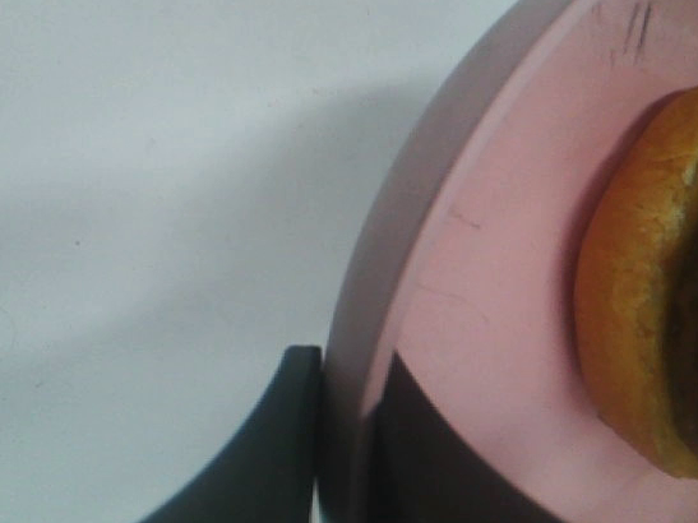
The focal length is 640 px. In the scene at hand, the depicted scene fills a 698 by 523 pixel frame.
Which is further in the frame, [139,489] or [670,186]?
[139,489]

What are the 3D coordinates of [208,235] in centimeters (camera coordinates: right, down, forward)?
(-5.5, -1.0, 24.8)

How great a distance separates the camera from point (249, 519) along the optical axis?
2.61 inches

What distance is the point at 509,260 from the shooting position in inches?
5.41

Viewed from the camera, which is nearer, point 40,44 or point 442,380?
point 442,380

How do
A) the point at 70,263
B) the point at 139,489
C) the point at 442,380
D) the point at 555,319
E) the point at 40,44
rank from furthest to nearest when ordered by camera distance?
the point at 139,489
the point at 70,263
the point at 40,44
the point at 555,319
the point at 442,380

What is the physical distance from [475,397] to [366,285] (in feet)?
0.172

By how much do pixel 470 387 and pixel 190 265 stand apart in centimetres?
14.3

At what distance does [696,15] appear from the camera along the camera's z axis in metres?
0.138

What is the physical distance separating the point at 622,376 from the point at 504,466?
33 mm

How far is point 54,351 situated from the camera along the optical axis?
222 millimetres

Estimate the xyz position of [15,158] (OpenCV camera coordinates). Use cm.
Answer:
(-10.6, -3.3, 20.1)

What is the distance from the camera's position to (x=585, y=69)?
129 millimetres

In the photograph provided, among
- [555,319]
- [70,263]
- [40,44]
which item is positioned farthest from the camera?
[70,263]

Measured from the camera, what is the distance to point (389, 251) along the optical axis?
0.308ft

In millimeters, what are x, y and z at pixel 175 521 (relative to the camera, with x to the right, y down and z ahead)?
(-18, 26, 66)

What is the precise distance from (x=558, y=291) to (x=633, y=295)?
0.017 meters

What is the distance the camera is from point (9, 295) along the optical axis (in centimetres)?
20.9

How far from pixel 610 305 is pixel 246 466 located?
0.311 ft

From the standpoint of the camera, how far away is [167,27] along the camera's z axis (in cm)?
22.0

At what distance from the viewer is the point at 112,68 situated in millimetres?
212

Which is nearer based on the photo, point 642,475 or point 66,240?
point 642,475

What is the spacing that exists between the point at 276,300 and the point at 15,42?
0.453 ft
